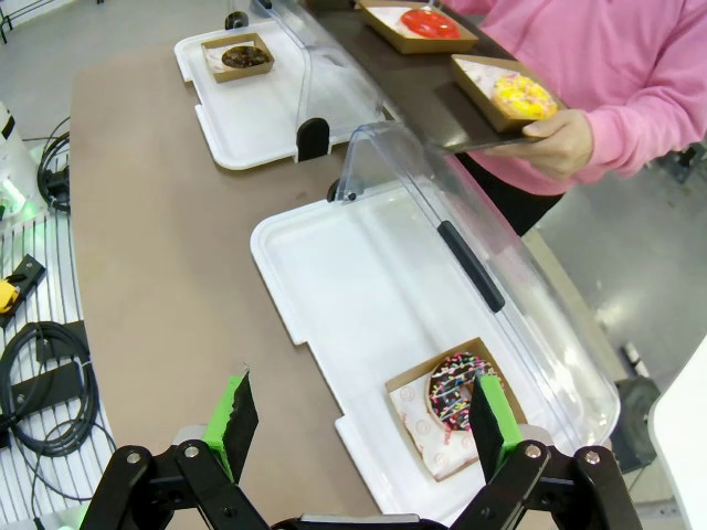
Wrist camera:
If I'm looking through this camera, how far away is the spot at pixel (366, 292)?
52 centimetres or so.
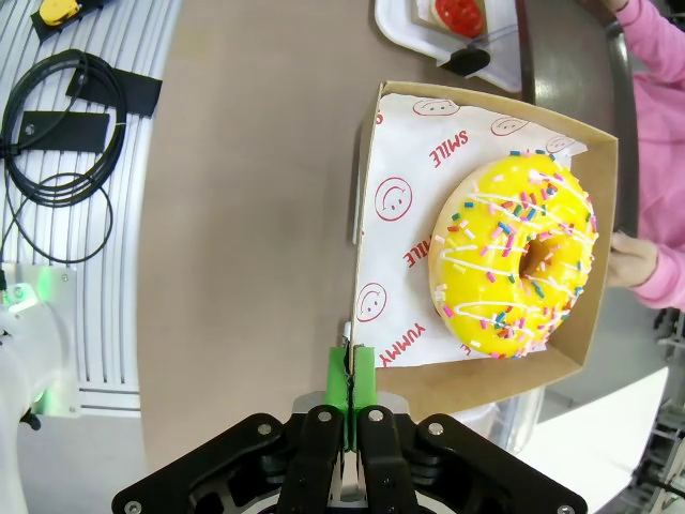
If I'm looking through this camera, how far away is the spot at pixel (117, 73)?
46 centimetres or so.
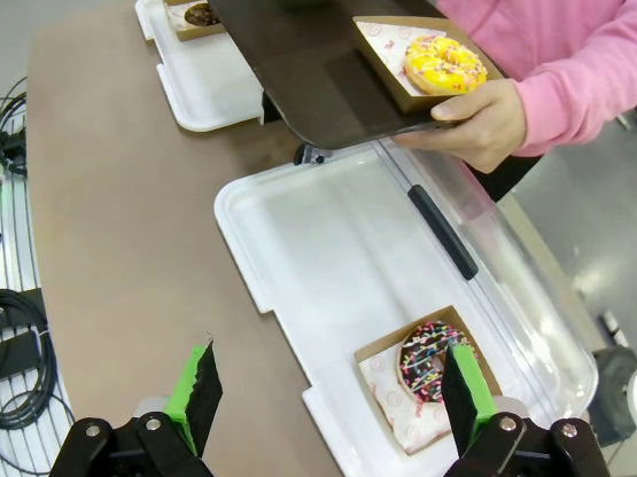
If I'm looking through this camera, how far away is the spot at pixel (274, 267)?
50 centimetres or so.
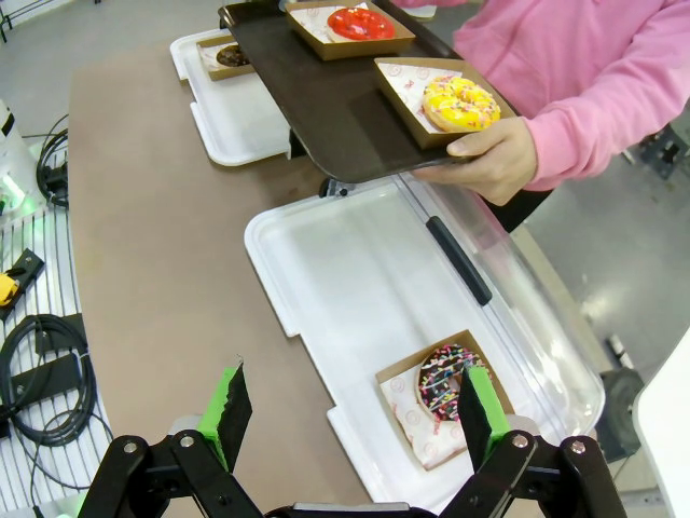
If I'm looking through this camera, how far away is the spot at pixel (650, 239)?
209 centimetres or so.
